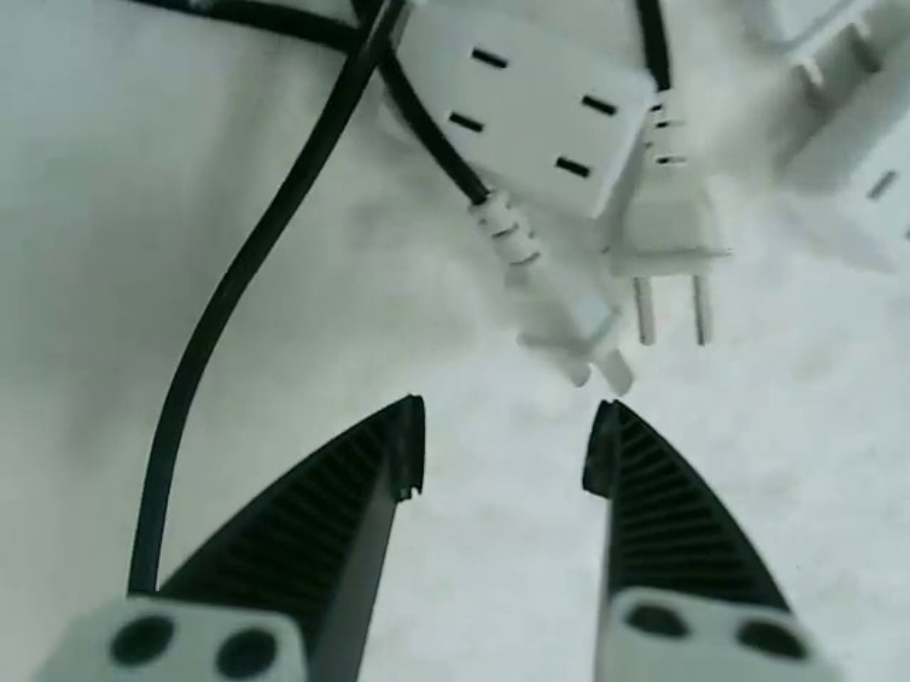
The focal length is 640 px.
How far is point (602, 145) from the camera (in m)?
0.125
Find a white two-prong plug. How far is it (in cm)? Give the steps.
Pixel: (668, 235)
Opposite edges: (615, 241), (712, 209)
Span in the image = sqrt((712 - 615)^2 + (241 - 209)^2) = 102 px
Actual span ≈ 2.1 cm
Distance from the camera = focal length * actual span / span in the image = 640 * 2.1 / 102 = 13.2 cm
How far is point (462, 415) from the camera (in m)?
0.154
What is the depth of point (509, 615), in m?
0.171
